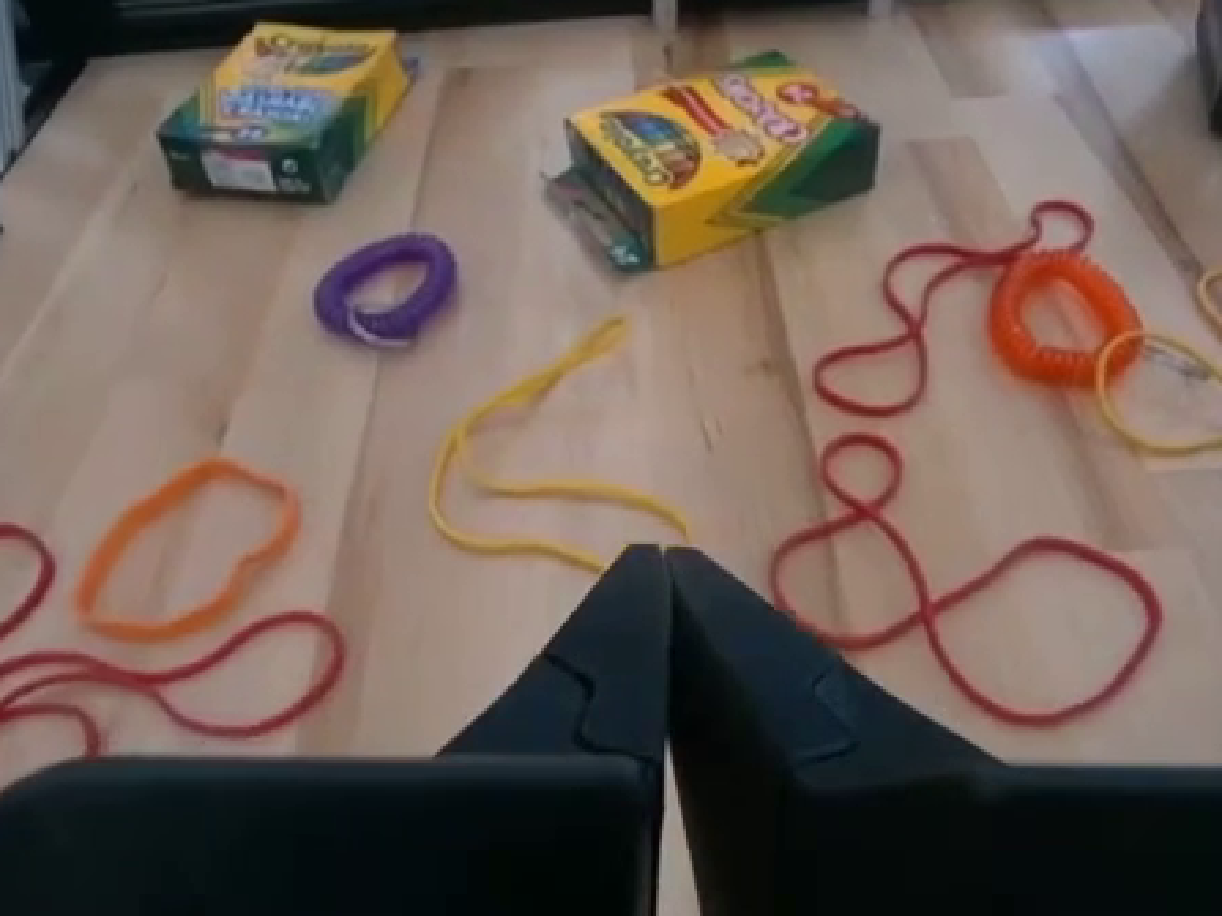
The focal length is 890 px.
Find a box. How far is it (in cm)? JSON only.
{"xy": [274, 127], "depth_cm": 36.2}
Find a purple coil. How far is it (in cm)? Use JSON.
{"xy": [389, 326], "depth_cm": 30.6}
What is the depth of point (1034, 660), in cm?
21.7
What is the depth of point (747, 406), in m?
0.277
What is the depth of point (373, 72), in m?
0.393
